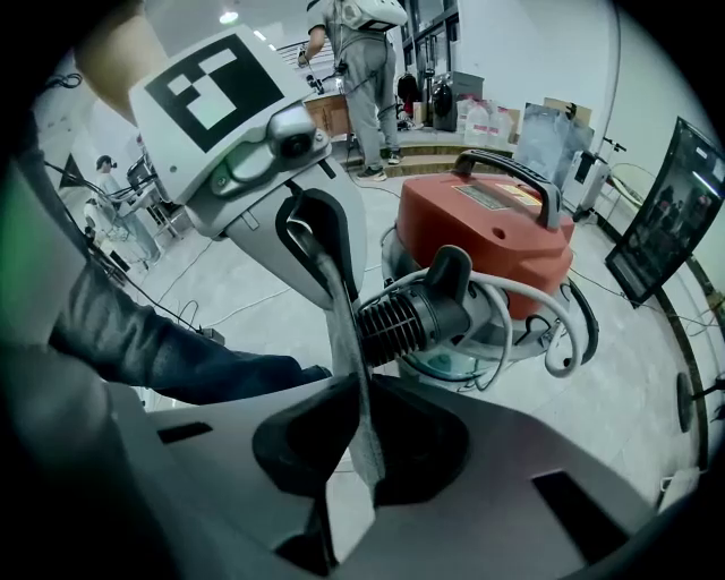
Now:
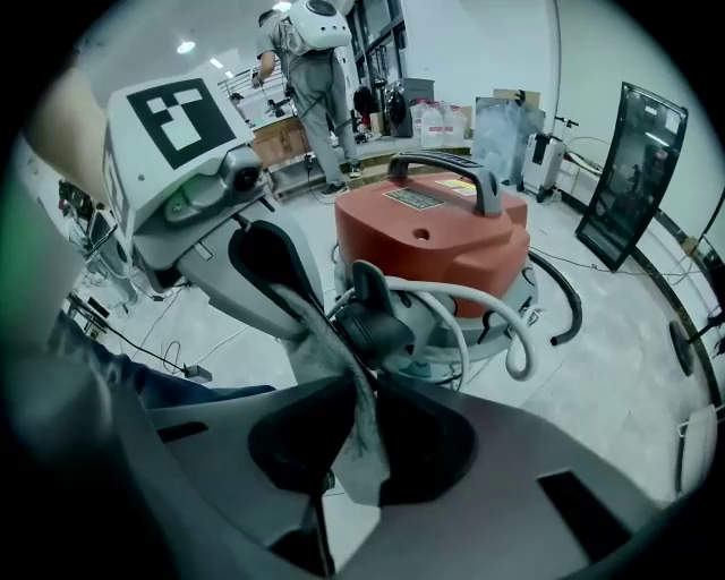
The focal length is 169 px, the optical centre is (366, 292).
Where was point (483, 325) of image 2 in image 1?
[525, 328]
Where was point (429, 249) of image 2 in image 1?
[506, 248]
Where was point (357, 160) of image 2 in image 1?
[397, 147]
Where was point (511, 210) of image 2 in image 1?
[564, 227]
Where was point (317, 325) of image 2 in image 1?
moved
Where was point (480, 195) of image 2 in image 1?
[546, 209]
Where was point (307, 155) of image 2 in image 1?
[350, 135]
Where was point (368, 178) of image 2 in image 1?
[406, 167]
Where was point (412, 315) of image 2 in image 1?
[475, 305]
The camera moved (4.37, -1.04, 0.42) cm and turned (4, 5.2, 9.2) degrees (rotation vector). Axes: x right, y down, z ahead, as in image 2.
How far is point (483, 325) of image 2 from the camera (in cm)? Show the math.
Match in image 1: (525, 328)
Lens distortion: too large to triangulate
Depth ≈ 14.8 cm
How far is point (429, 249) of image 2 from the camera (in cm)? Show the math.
Match in image 1: (506, 248)
Lens distortion: too large to triangulate
Depth ≈ 11.1 cm
